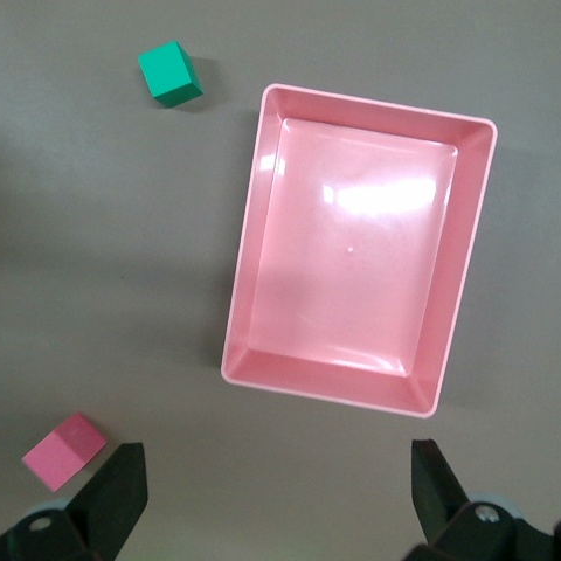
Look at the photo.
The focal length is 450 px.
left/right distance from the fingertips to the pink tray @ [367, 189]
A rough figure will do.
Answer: From here, 0.09 m to the right.
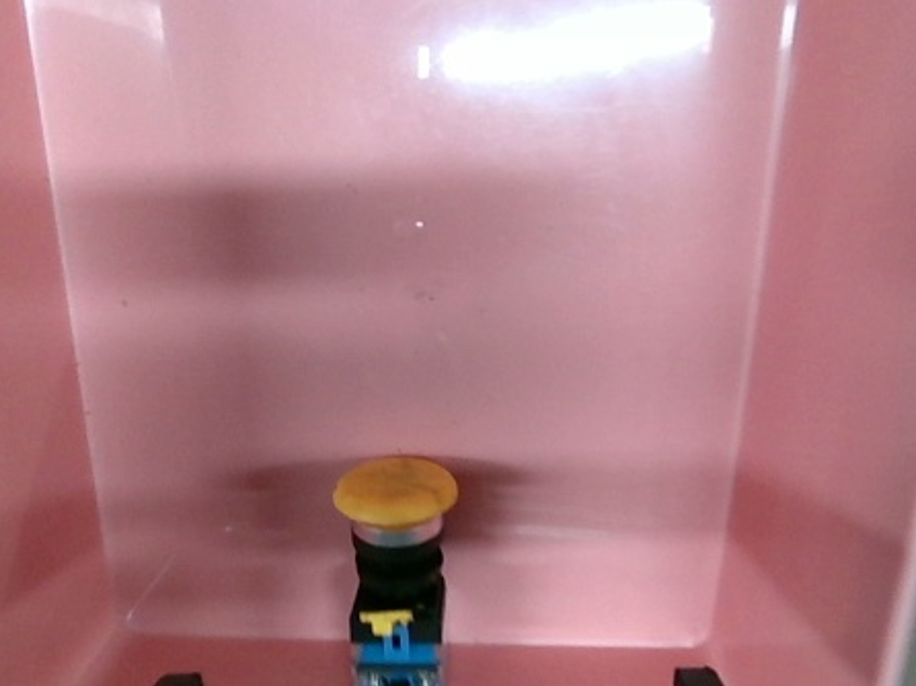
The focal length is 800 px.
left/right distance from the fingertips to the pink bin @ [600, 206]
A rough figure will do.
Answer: From here, 0.04 m to the right.
